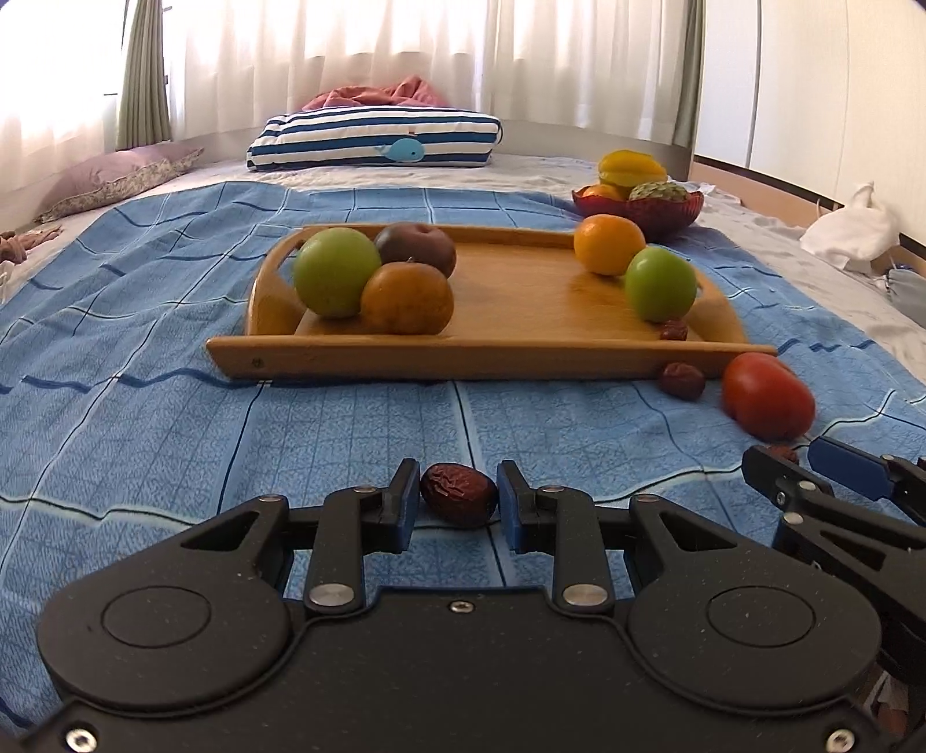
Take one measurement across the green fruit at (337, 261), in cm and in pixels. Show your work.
Real span ≈ 6.0 cm
Edge pixels: (314, 312), (353, 228)
Span in the image = √((353 − 314)² + (312 − 228)²) = 93 px
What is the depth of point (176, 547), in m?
0.063
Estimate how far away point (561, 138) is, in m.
1.593
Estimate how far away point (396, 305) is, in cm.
23.1
